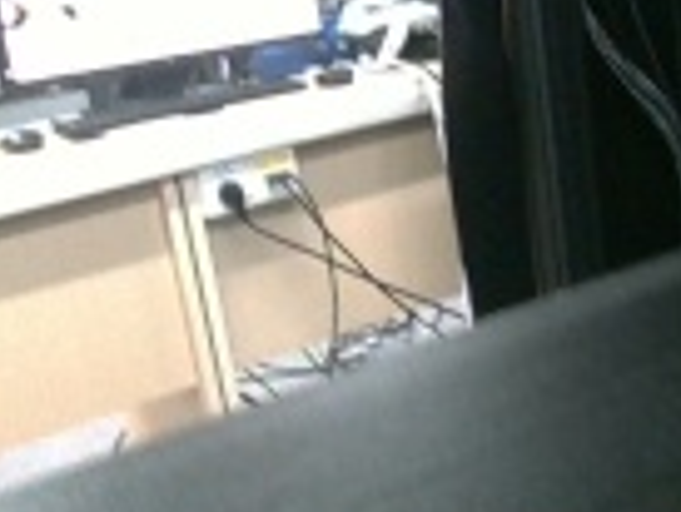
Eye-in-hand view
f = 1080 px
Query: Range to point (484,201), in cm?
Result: Around 164.5 centimeters
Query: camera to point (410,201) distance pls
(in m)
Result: Around 1.810 meters
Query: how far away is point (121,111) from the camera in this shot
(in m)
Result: Around 1.763 meters
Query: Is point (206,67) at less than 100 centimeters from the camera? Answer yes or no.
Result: No
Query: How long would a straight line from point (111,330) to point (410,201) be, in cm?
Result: Around 55.5 centimeters
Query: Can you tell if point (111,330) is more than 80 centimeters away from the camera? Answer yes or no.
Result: Yes
